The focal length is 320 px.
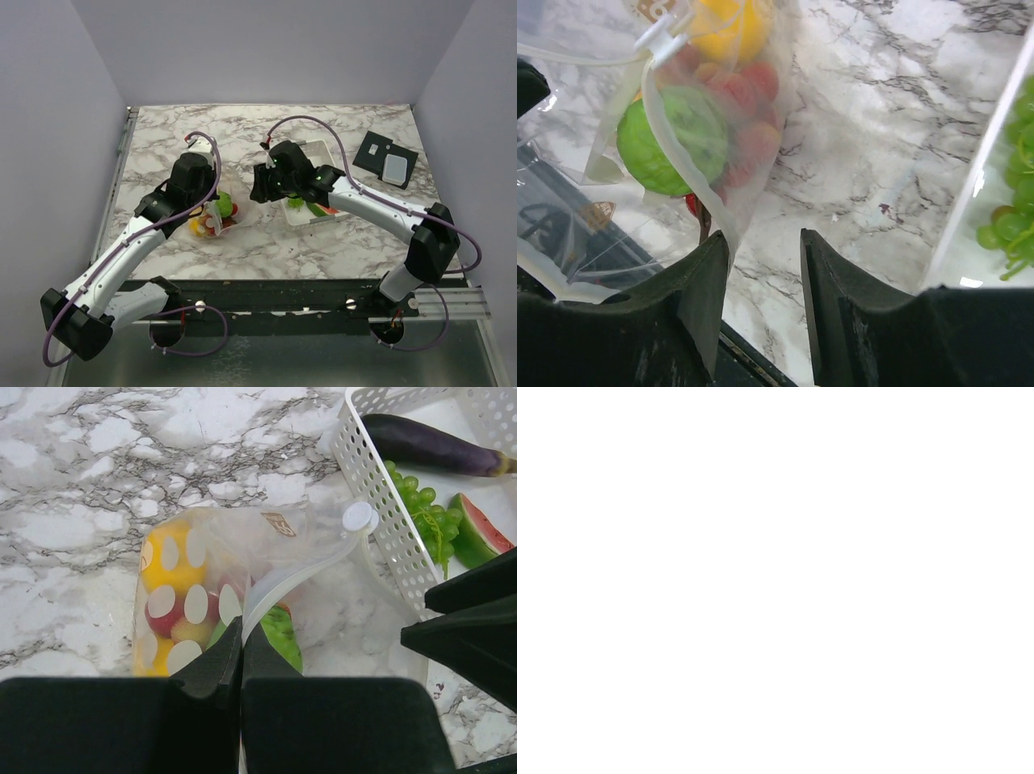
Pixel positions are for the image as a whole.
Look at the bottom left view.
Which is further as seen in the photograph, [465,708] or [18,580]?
[465,708]

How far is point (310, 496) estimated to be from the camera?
37.8 centimetres

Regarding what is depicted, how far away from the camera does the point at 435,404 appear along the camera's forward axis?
1.341 feet

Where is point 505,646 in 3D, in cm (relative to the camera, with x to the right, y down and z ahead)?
(11.4, 2.9, 14.5)

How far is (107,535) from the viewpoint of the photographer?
0.348 meters

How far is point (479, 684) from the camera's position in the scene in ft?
0.535

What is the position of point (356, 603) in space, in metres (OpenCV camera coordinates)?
(0.111, 0.022, 0.368)

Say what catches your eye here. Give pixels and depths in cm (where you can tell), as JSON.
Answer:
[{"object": "zipper", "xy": [298, 576]}, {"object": "dark eggplant", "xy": [436, 445], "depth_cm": 35.5}, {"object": "watermelon slice", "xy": [476, 532], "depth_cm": 35.3}, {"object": "zip-top bag", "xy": [243, 540]}, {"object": "white perforated basket", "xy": [379, 500], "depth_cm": 32.9}, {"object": "small white slider", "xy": [357, 516]}]

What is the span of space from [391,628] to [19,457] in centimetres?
46.4

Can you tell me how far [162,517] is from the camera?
357 mm

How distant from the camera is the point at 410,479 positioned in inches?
14.11

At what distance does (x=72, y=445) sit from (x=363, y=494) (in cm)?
33.5

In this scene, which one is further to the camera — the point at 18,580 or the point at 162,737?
the point at 18,580

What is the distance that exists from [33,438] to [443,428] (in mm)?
497

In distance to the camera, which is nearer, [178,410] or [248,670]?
[248,670]

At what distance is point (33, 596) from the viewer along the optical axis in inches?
13.07

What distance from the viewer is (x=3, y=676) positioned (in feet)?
1.048

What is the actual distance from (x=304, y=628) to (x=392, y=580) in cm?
12.1
